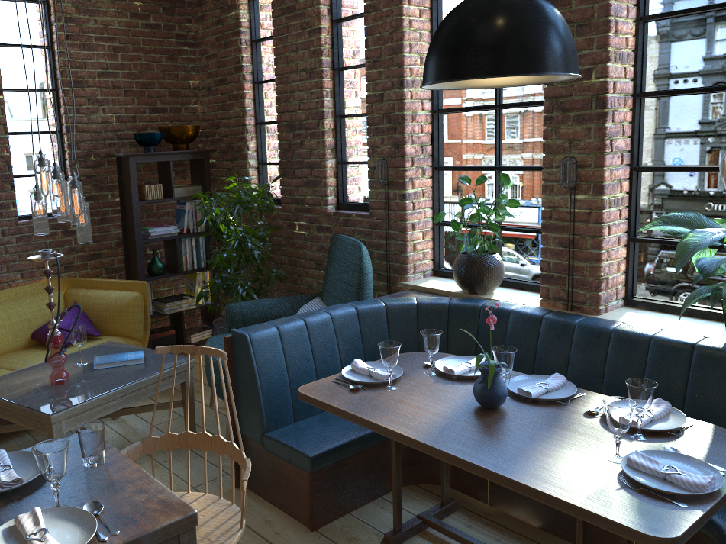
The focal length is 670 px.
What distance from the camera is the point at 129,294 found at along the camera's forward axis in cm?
466

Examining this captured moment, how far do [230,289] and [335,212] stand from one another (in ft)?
3.12

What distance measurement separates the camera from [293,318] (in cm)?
337

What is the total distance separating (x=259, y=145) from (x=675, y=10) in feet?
10.0

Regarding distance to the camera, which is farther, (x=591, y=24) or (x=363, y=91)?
(x=363, y=91)

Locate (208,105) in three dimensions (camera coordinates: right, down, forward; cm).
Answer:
(-128, -138, 547)

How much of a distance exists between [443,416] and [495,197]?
1731 mm

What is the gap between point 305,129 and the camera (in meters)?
4.61

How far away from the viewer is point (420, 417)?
2.55 metres

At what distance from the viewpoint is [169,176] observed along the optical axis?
5.14 m

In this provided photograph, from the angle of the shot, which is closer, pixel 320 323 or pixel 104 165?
pixel 320 323

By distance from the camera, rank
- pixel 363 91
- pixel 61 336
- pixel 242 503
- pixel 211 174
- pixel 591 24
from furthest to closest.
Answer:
pixel 211 174 → pixel 363 91 → pixel 61 336 → pixel 591 24 → pixel 242 503

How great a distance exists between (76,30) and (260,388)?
10.8 feet

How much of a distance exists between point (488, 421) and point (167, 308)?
11.1 ft

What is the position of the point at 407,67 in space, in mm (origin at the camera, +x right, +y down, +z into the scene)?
(252, -1192, 3937)

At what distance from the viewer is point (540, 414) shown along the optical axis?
2.56m

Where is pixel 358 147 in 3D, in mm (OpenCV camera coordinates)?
(-35, -829, 4483)

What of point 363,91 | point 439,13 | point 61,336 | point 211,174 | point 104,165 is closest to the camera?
point 61,336

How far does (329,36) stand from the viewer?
444 centimetres

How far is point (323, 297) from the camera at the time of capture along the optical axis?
4384 millimetres

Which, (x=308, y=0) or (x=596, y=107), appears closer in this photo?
(x=596, y=107)

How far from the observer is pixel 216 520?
2.26 m

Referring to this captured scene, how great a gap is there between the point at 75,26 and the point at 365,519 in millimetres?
4016
